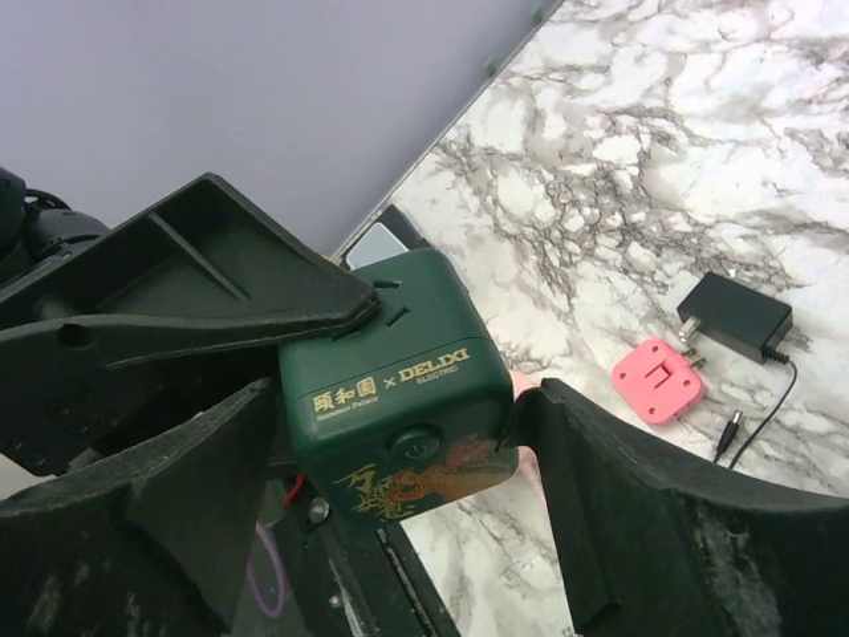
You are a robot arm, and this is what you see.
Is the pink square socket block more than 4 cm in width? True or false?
True
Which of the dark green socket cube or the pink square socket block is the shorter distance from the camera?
The dark green socket cube
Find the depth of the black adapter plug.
41.6 cm
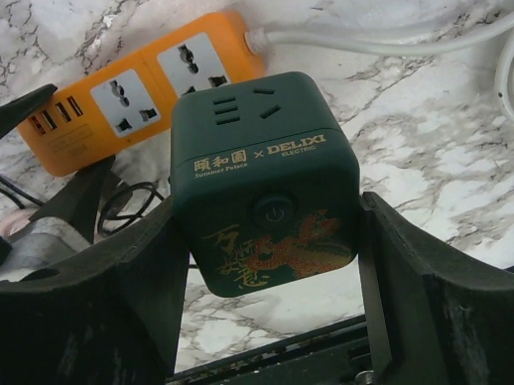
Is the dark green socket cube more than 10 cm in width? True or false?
False
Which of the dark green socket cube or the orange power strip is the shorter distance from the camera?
The dark green socket cube
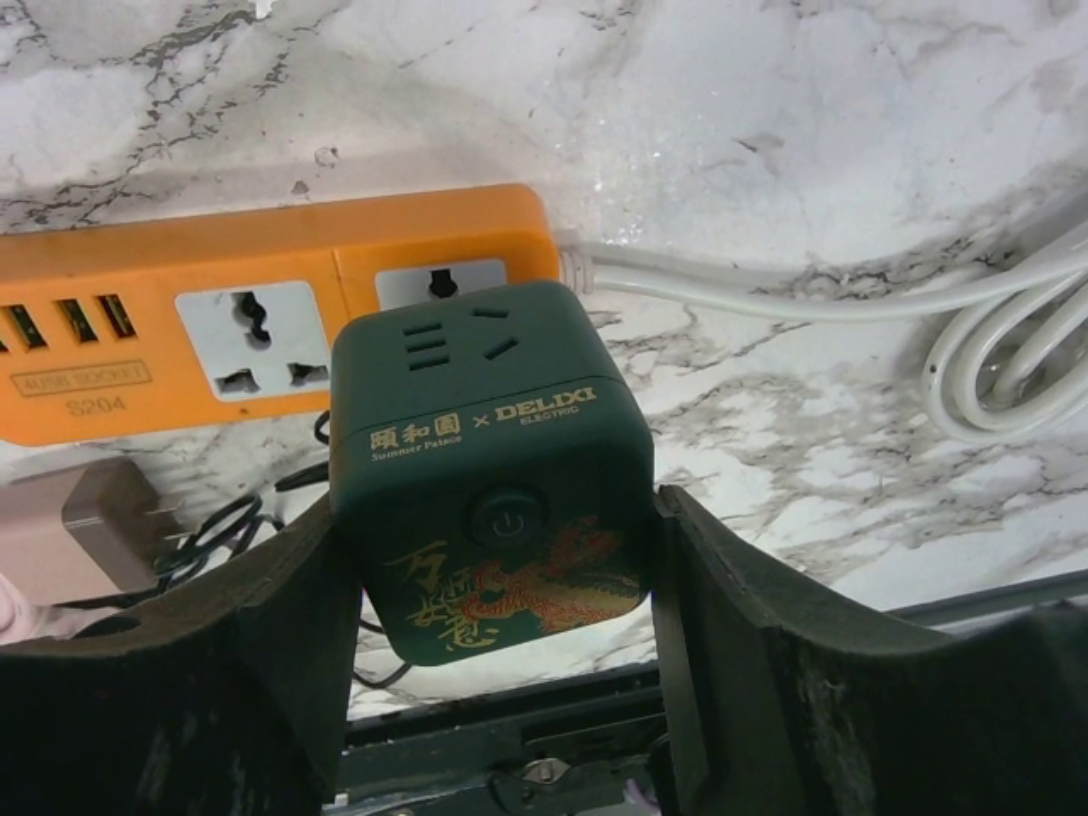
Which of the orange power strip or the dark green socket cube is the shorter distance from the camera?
The dark green socket cube
